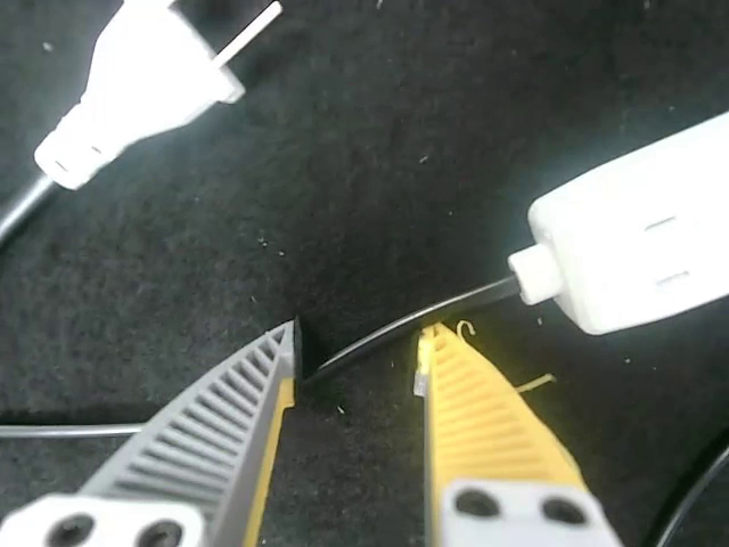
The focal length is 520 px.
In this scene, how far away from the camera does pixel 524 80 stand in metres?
0.102

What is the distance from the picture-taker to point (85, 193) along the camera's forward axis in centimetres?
10.4

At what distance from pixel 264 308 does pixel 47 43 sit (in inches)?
2.54

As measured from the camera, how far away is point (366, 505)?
13.2 centimetres

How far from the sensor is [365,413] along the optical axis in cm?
12.3

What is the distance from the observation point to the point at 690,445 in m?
0.130

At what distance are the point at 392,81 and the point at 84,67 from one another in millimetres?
58

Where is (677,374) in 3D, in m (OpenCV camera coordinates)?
(0.077, 0.026, 0.124)

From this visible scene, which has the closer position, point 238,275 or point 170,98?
point 170,98

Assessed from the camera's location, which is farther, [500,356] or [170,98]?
[500,356]

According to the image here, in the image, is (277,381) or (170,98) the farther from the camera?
(277,381)

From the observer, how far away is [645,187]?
0.091m

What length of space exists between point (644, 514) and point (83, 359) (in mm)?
145

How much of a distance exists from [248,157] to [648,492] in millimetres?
130

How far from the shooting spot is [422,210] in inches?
4.26

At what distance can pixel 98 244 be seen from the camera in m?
0.107

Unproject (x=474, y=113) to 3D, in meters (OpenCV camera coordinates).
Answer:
(0.024, -0.030, 0.103)

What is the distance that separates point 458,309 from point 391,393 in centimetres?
2.6

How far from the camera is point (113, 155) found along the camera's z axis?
0.096 metres

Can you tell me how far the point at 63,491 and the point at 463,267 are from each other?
0.111m

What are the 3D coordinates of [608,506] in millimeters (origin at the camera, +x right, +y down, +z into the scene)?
(67, 63, 135)
